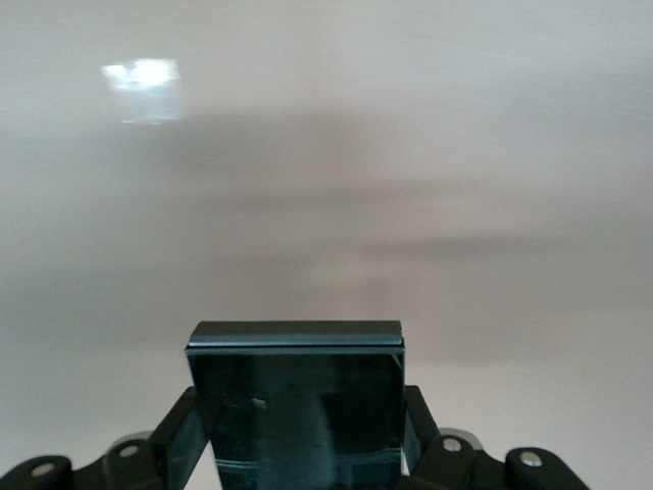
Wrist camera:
Query: Which one's further back, point (613,386) or point (373,337)?
[a] point (373,337) [b] point (613,386)
Result: [b]
Query: Quick one: the black phone near (296,403) nearer the lens than point (505,361)?
[a] No [b] Yes
Result: [b]
Query: depth check: point (385,347) vs point (4,180), which is farther
[a] point (385,347) [b] point (4,180)
Result: [b]
Query: What is the depth value of point (208,179)?
[a] 51 millimeters [b] 24 millimeters [c] 109 millimeters [d] 231 millimeters
Result: [d]
Query: What's the as-the-crow-flies distance from point (4,180) to the black phone near (296,403)?
[a] 161 millimeters [b] 236 millimeters
Result: [b]
Query: Estimate depth: point (388,475).
[a] 46 millimeters [b] 263 millimeters [c] 82 millimeters [d] 147 millimeters
Result: [d]
Query: What is the Euclidean distance between point (613,386) and point (208,179)?
[a] 174 millimeters [b] 831 millimeters [c] 494 millimeters [d] 293 millimeters
Result: [d]
